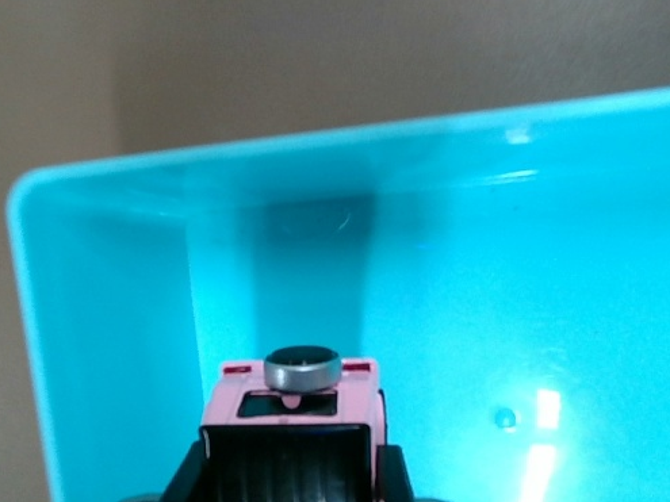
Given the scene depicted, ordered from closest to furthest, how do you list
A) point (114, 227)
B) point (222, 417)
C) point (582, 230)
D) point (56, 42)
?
point (222, 417)
point (114, 227)
point (582, 230)
point (56, 42)

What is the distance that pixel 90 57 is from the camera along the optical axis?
272 millimetres

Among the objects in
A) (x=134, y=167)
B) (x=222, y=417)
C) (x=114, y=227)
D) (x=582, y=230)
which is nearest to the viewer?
(x=222, y=417)

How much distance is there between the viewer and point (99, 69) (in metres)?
0.27

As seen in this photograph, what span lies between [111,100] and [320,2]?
11.6 centimetres

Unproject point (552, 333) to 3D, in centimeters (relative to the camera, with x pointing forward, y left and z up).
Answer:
(23.4, -9.8, -3.7)

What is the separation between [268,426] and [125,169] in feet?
0.30

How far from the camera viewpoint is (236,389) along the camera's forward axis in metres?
0.14

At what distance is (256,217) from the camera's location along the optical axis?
10.12 inches

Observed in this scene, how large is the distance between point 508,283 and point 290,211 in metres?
0.11

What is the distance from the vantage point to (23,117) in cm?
28.1

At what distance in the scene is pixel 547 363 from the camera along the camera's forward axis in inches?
9.27

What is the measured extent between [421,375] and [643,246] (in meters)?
0.11

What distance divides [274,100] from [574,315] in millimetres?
171

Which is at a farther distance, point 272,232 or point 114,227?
point 272,232

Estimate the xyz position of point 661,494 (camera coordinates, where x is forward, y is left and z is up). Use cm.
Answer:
(22.8, -14.8, -11.0)

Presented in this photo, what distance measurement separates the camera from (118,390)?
0.653 ft

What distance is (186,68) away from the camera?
263 millimetres

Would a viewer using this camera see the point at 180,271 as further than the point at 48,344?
Yes

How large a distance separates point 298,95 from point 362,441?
6.94 inches

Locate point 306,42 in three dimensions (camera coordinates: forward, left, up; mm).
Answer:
(251, 13, 97)

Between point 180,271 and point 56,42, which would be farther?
point 56,42

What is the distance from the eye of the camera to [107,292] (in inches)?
7.85
